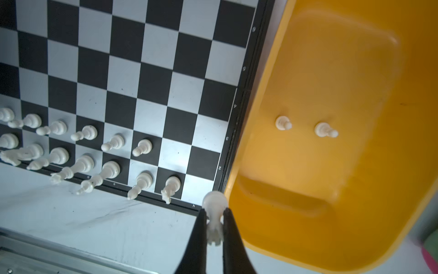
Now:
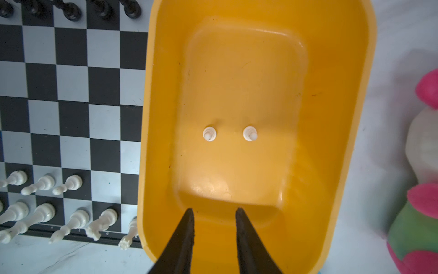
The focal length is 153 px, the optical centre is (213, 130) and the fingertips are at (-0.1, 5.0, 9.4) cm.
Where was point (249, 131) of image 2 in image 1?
[323, 128]
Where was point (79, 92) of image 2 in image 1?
[164, 57]
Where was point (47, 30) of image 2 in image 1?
out of view
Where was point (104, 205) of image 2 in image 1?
[168, 172]
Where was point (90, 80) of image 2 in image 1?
[178, 47]
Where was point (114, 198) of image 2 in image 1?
[179, 168]
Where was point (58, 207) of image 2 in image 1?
[123, 166]
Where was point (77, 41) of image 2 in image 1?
[173, 1]
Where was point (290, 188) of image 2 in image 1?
[347, 187]
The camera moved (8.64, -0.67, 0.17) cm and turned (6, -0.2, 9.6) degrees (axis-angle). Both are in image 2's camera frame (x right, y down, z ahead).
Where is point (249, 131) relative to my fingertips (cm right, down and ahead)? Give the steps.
Same point in image 1: (323, 128)
Lens distortion: small
Corrected for the turn = (323, 128) rotated by (-6, 0.2, -9.6) degrees = (323, 126)
Disparity in x = 323 - 249 = 74 px
Pixels from centre = 323 - 213 = 110 px
Depth = (focal length * move right - pixels from centre * move ahead) / disparity = (153 * 8.64 - 110 * 0.17) / 74 = (1321.92 - 18.7) / 74 = 1303.22 / 74 = 17.6 cm
Right of the camera = (x - centre x) * depth / focal length = (249 - 213) * 17.6 / 153 = 4.1 cm
Down from the camera = (y - centre y) * depth / focal length = (131 - 130) * 17.6 / 153 = 0.1 cm
Offset = (right, down, depth) - fingertips = (4.1, 0.1, 17.6) - (-0.1, 5.0, 9.4) = (4.2, -4.9, 8.2) cm
Between the fingers? no
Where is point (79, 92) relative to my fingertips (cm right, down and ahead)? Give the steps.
Same point in image 1: (164, 57)
Lens distortion: small
Corrected for the turn = (164, 57) rotated by (-6, 0.2, -9.6) degrees = (157, 84)
Disparity in x = 157 - 79 = 78 px
Pixels from centre = 157 - 213 = -56 px
Depth = (focal length * move right - pixels from centre * move ahead) / disparity = (153 * 8.64 - (-56) * 0.17) / 78 = (1321.92 - (-9.52)) / 78 = 1331.44 / 78 = 17.1 cm
Right of the camera ≈ -15.0 cm
Down from the camera ≈ -3.9 cm
Offset = (right, down, depth) - fingertips = (-15.0, -3.9, 17.1) - (-0.1, 5.0, 9.4) = (-14.9, -8.9, 7.7) cm
Between the fingers? no
